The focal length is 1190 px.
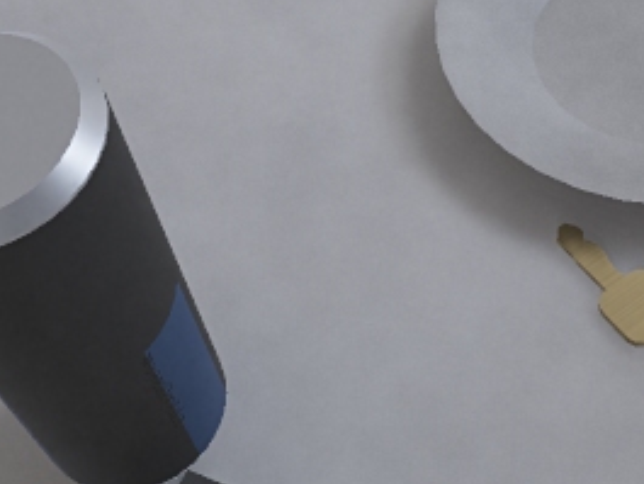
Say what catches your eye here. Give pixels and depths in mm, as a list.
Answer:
- key (623, 293): 339 mm
- can (37, 251): 224 mm

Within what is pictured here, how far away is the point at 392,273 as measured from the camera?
354mm

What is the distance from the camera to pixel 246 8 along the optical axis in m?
0.417

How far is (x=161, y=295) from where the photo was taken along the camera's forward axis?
26.9 centimetres

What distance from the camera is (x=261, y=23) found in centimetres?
41.2

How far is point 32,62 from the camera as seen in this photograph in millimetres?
234
